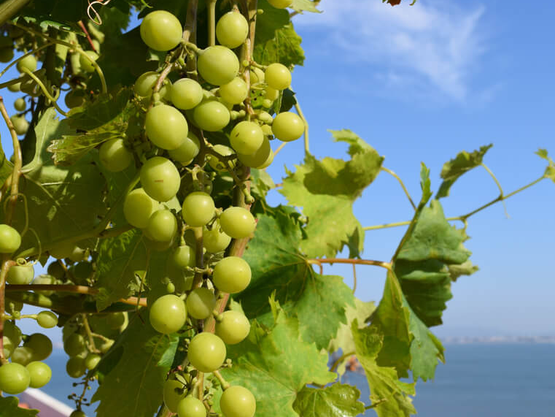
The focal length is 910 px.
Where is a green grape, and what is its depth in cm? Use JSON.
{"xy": [165, 126], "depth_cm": 29.0}
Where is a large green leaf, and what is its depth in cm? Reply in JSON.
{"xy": [274, 379], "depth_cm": 37.4}
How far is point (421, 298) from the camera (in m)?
0.545
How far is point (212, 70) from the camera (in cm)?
30.1
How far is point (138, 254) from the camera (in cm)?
36.5
